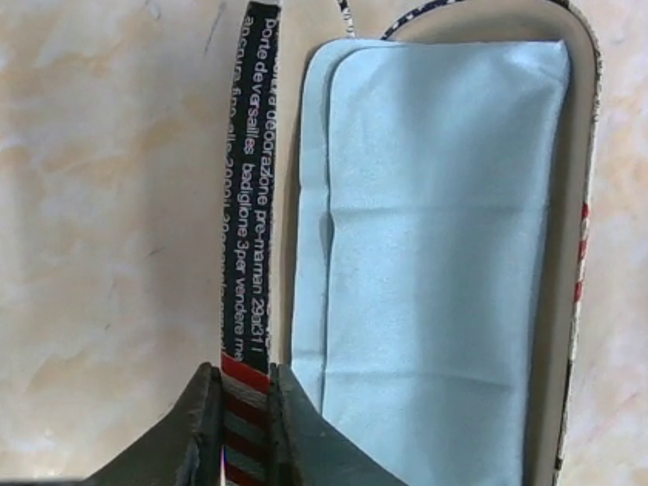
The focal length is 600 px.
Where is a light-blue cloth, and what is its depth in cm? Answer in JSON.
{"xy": [429, 139], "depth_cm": 16.9}
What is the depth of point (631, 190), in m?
0.30
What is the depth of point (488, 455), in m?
0.18
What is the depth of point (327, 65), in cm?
16.6
